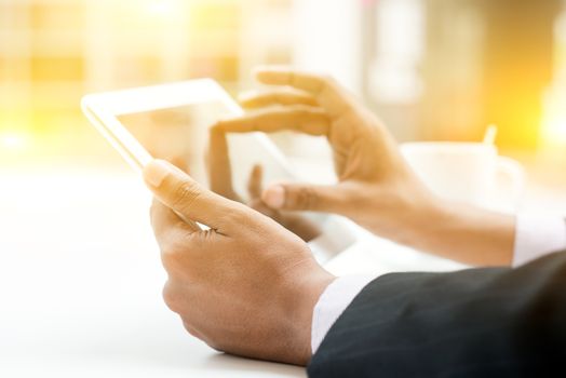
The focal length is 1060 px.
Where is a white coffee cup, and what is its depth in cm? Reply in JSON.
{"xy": [468, 173], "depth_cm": 92.3}
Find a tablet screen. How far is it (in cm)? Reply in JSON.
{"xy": [194, 145], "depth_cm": 77.0}
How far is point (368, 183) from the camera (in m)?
0.848
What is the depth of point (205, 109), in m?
0.818
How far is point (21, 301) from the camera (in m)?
0.690
